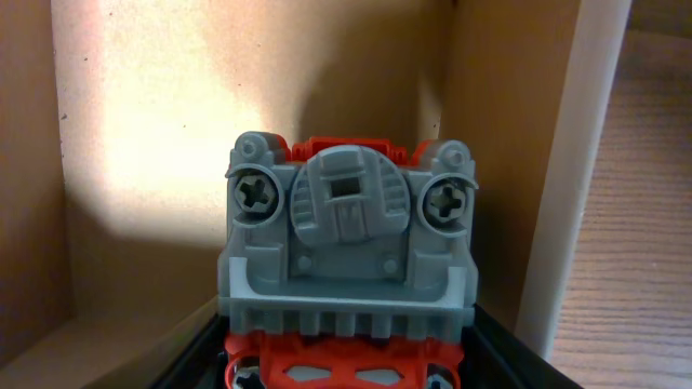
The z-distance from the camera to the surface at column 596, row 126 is 7.0cm.
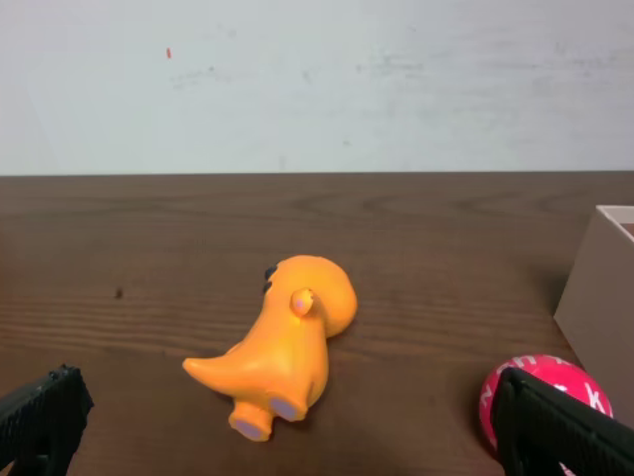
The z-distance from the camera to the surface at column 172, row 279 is 40.2cm.
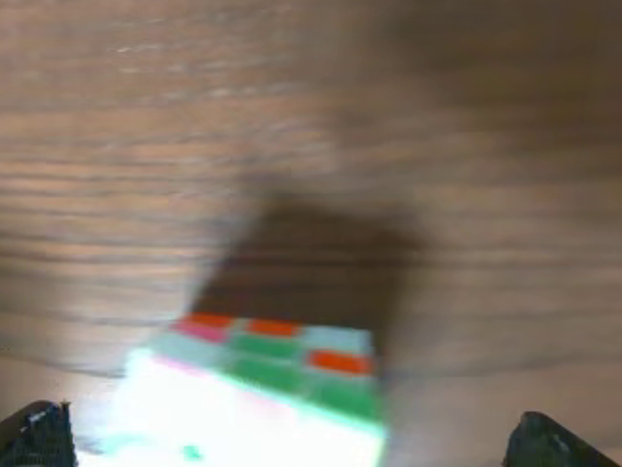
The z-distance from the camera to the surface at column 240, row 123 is 18.2cm.
